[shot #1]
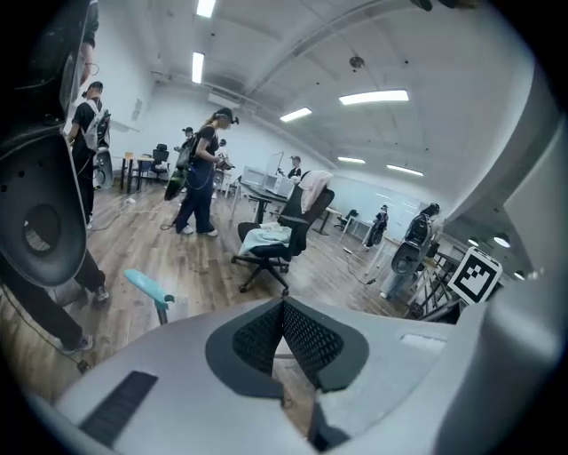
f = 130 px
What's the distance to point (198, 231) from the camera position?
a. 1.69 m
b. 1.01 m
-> a
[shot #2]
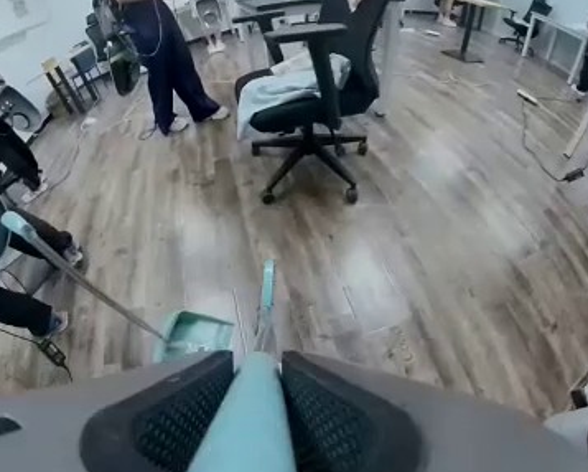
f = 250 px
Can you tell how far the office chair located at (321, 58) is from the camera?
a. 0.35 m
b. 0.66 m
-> b
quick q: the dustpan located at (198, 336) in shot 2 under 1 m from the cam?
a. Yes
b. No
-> a
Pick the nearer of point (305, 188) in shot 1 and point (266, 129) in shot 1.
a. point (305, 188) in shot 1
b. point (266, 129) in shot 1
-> a
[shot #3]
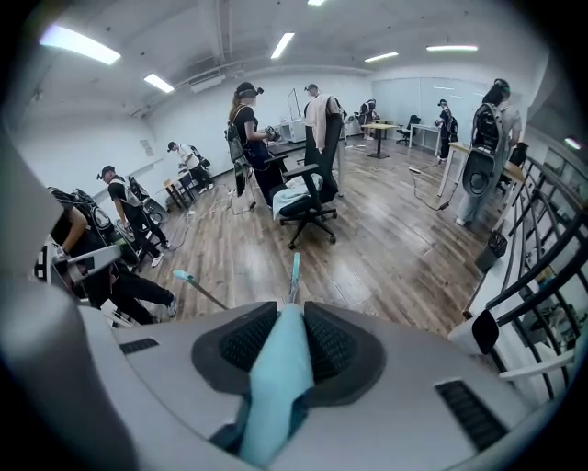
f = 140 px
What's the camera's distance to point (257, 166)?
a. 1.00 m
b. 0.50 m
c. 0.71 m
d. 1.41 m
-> d
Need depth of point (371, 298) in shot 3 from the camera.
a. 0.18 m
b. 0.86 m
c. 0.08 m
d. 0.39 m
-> b
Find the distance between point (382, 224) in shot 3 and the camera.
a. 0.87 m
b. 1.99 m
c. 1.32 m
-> c
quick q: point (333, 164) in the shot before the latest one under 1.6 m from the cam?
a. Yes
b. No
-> a
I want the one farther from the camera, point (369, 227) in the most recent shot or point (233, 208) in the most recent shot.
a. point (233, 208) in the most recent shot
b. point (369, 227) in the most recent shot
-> a
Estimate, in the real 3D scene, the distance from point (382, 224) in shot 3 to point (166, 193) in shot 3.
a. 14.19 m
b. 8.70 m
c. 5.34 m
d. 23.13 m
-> c
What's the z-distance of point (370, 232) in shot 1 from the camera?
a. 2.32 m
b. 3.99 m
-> b
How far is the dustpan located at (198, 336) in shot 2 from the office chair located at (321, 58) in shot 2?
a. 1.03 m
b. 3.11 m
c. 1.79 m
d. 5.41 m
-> a
